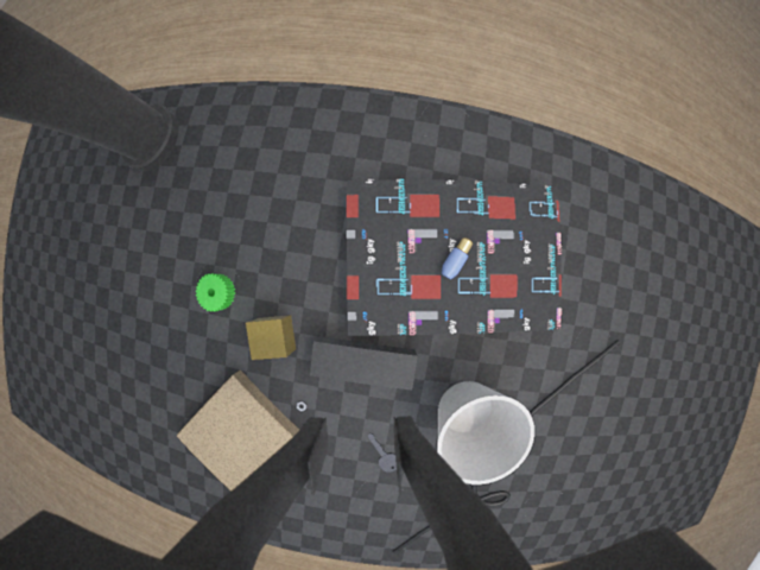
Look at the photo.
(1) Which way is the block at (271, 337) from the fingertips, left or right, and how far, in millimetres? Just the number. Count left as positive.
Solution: +96
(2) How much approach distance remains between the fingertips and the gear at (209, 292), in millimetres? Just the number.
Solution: 199
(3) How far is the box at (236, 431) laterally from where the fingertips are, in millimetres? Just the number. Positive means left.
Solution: +151
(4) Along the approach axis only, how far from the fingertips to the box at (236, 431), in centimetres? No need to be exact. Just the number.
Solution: 19
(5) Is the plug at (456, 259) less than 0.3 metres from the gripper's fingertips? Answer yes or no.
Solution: yes
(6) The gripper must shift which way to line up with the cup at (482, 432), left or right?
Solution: right
